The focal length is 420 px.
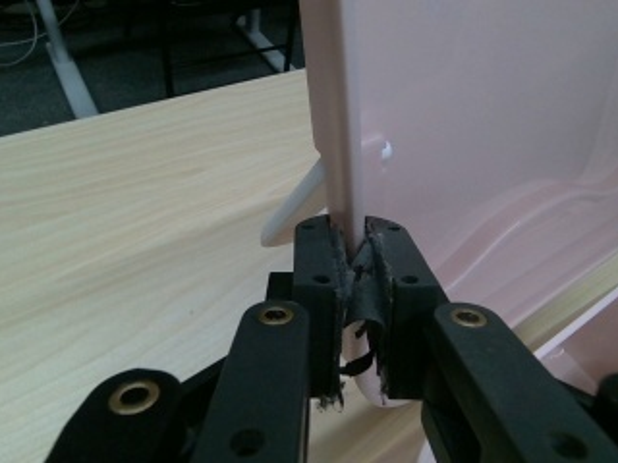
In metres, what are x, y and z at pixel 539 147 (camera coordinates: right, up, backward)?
(0.109, 0.040, -0.197)

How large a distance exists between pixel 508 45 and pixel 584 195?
4.12 inches

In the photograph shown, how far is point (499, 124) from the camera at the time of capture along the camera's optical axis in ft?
0.58

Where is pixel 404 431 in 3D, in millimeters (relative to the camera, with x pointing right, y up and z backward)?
(61, -127, -264)

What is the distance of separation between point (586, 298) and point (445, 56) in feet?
1.01

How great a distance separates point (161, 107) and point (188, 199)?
139 millimetres

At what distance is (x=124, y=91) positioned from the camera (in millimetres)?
1457

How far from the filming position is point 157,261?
319 mm

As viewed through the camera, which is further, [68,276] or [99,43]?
[99,43]

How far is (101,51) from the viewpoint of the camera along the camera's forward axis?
5.224 ft

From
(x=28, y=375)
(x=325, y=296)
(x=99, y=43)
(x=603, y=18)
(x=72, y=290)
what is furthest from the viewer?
(x=99, y=43)

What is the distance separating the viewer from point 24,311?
0.922 feet

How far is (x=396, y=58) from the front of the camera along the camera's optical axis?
124 millimetres

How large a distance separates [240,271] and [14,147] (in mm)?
242

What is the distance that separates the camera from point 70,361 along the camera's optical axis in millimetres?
264

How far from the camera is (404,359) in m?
0.08

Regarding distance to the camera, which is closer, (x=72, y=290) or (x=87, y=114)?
(x=72, y=290)
